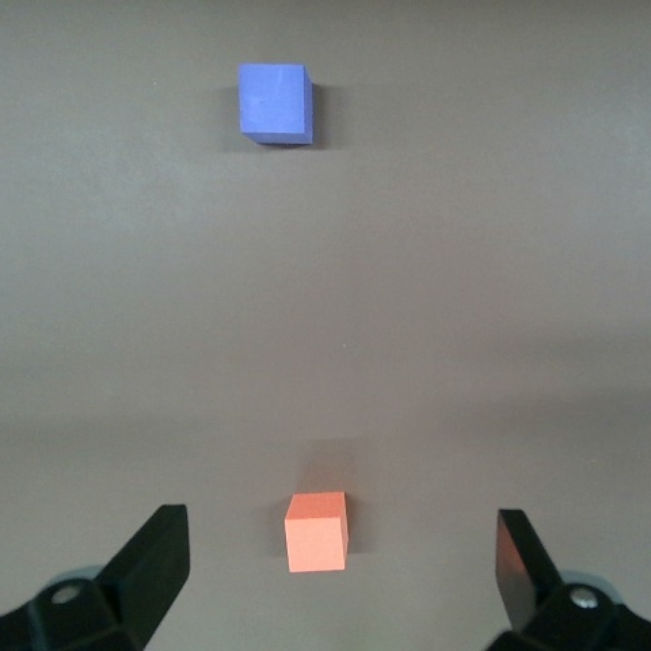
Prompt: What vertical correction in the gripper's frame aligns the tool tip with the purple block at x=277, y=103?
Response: up by 225 millimetres

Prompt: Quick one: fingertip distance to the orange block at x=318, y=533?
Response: 430 millimetres

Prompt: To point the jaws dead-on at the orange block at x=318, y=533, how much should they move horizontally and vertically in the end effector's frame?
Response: left by 54 millimetres; down by 205 millimetres

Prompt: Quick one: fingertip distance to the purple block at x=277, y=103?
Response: 413 millimetres

